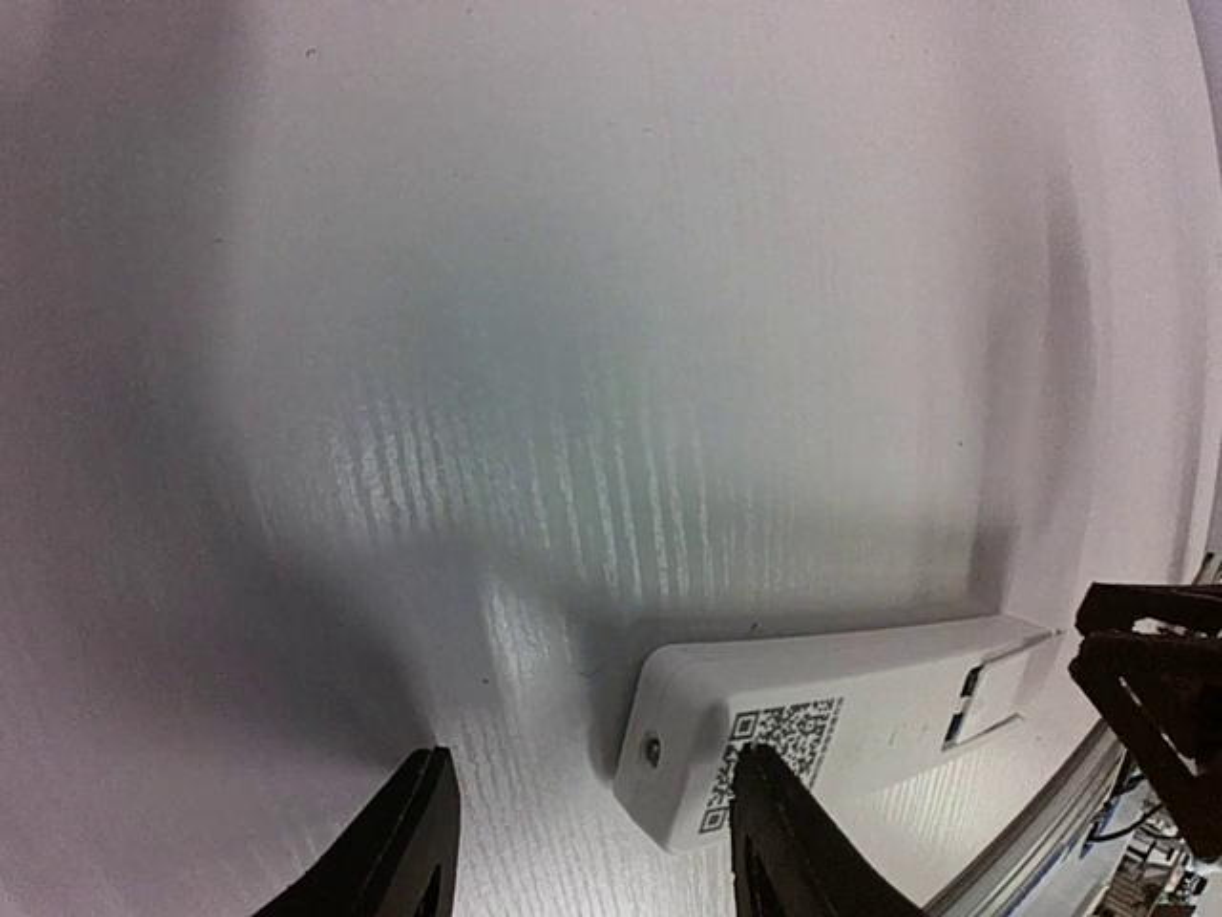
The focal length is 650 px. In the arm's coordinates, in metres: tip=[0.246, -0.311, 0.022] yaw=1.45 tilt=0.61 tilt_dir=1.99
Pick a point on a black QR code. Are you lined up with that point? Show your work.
Black QR code: pixel (799, 730)
Spot straight below the gripper: (543, 735)
Offset right in the picture ~ 0.039 m
Offset up in the picture ~ 0.000 m
Picture right, in the arm's axes = (cos(yaw), sin(yaw)) = (cos(1.45), sin(1.45)) = (0.121, 0.993)
Picture up, in the arm's axes = (-sin(yaw), cos(yaw)) = (-0.993, 0.121)
Move = offset right * picture right + offset up * picture up = 0.039 * (0.121, 0.993) + 0.000 * (-0.993, 0.121) = (0.005, 0.039) m
Goal = tip + move = (0.246, -0.311) + (0.005, 0.039) = (0.251, -0.272) m
Length of the move = sqrt(0.005**2 + 0.039**2) = 0.039 m
Lined up (within 0.02 m)? 0.039 >= 0.02, so no
